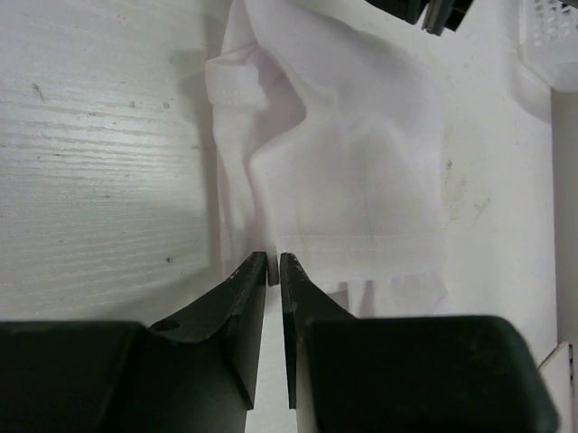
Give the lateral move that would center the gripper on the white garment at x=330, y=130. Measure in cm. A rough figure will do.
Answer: 3 centimetres to the right.
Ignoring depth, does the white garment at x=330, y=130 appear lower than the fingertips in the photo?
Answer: No.
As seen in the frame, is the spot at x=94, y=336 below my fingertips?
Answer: Yes.
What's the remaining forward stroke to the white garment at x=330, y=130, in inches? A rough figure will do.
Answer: 3 inches.
